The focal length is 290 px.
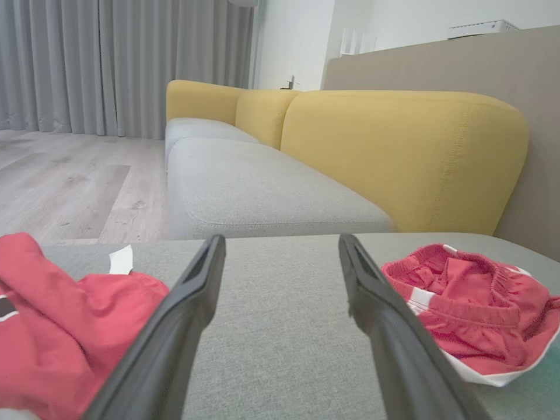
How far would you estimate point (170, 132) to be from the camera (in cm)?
186.0

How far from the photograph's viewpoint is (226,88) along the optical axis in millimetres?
2647

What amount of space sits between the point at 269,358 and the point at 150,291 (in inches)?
4.72

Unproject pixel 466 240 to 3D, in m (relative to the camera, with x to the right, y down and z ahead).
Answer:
(0.397, 0.064, 0.595)

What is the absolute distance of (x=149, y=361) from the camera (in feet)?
0.194

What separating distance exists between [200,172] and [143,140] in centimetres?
268.9

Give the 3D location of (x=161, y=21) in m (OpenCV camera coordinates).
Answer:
(-1.220, -1.946, 2.972)

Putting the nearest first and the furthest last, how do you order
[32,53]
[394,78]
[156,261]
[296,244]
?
[156,261]
[296,244]
[394,78]
[32,53]

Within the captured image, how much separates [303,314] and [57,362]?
0.196 m

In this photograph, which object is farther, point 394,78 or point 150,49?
point 150,49

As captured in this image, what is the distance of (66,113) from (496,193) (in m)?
3.683

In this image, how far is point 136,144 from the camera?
2.902m

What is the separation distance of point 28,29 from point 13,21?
128 mm

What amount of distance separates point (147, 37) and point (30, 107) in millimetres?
1370

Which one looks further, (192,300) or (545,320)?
(545,320)

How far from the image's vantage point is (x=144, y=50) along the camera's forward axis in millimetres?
3007

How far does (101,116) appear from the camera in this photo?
3.070 m

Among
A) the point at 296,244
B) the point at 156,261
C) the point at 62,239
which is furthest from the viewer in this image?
the point at 62,239

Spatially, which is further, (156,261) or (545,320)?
(156,261)

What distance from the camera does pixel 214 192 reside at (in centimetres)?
69.0

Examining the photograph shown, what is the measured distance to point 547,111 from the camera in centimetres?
74.1

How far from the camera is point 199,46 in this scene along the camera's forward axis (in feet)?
10.438

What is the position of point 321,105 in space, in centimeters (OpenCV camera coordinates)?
(18.4, -45.8, 127.3)
